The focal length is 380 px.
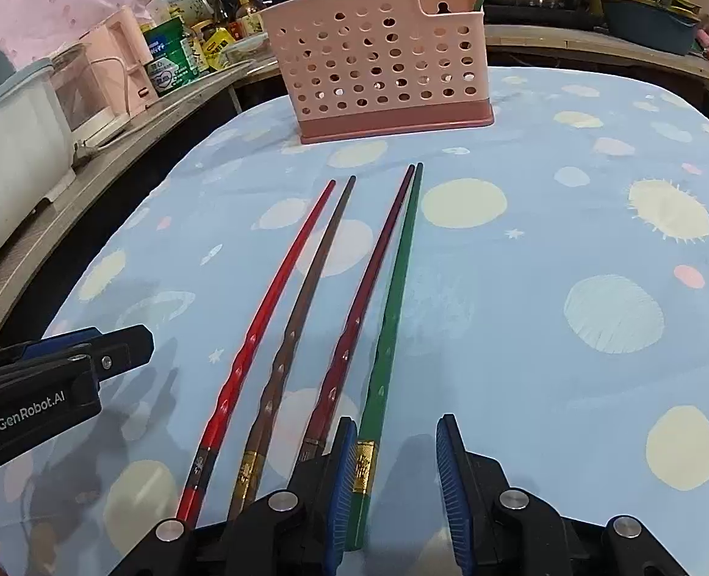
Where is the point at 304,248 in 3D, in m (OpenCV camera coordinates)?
(-0.031, -0.024, 0.229)

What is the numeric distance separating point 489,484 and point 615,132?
32.5 centimetres

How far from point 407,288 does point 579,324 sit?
83 millimetres

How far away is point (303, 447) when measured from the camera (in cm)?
13.7

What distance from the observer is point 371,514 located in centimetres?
11.4

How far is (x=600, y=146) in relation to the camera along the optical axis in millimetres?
240

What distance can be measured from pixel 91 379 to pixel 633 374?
0.656 ft

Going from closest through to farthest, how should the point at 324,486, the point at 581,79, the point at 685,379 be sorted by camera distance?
the point at 324,486
the point at 685,379
the point at 581,79

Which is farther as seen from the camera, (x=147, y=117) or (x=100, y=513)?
(x=147, y=117)

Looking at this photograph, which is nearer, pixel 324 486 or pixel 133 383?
pixel 324 486

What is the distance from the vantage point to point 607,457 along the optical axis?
10.1 centimetres

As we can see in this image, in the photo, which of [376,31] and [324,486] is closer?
[324,486]

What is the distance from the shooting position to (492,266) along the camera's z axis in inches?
7.05

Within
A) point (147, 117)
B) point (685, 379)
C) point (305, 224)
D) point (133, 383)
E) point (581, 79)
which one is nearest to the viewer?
point (685, 379)

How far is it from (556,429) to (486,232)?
0.381 feet

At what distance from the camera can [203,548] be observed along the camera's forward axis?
0.063 metres

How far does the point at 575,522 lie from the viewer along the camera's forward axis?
2.42 inches

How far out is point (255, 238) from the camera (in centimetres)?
25.4

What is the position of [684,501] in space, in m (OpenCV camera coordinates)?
(0.114, 0.071, 0.077)

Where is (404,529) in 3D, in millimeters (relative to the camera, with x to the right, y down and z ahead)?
(15, 80, 107)

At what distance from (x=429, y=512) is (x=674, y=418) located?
10.2cm

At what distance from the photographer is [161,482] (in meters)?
0.143

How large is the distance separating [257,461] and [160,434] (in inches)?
2.53
